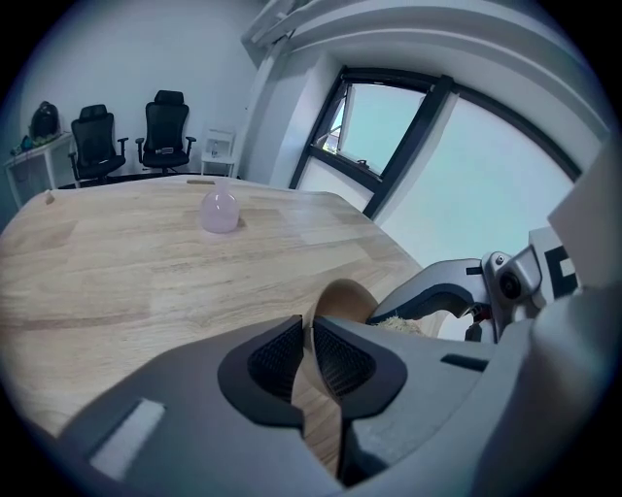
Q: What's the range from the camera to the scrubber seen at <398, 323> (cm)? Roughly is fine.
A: About 10 centimetres.
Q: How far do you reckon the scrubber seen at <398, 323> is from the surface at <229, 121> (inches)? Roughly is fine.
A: About 95 inches.
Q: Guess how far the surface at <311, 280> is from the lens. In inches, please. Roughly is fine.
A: About 10 inches.
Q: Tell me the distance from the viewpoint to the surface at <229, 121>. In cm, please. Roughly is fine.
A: About 143 centimetres.
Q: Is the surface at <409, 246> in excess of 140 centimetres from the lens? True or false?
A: False.
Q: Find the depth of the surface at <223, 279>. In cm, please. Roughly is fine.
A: About 19 centimetres.
